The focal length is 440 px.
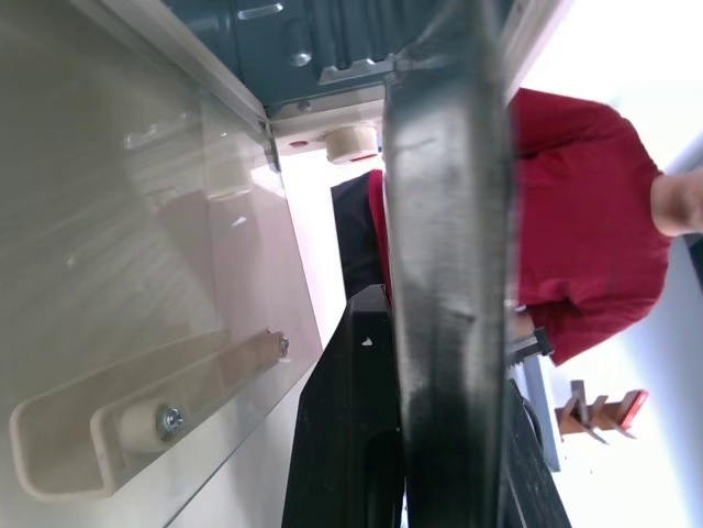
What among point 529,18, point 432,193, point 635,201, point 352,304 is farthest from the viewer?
point 635,201

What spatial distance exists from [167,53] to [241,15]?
10.7 cm

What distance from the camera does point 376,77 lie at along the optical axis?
268 millimetres

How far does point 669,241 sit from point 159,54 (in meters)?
0.993

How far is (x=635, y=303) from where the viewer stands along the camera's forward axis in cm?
88.3

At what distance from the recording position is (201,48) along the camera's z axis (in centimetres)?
19.5

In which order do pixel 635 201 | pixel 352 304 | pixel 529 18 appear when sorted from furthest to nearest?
pixel 635 201 > pixel 529 18 > pixel 352 304

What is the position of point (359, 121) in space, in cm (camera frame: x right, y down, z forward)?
(0.6, -9.5, 28.6)

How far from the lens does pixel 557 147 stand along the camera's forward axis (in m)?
0.905

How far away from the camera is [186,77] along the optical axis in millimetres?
215

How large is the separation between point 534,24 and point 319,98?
0.126 metres

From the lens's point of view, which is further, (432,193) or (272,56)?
(272,56)

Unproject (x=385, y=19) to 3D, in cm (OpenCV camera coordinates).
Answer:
(2.1, -15.3, 26.6)

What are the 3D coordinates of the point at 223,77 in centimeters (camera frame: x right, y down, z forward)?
(-6.5, -9.6, 22.1)

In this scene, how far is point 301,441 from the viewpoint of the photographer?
0.062 meters

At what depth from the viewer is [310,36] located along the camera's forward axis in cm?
27.0

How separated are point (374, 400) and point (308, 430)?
0.41 inches

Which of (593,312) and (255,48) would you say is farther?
(593,312)

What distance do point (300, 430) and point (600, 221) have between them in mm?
967

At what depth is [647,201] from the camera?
0.866m

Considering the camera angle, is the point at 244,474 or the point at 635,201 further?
the point at 635,201

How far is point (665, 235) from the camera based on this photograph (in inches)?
34.00
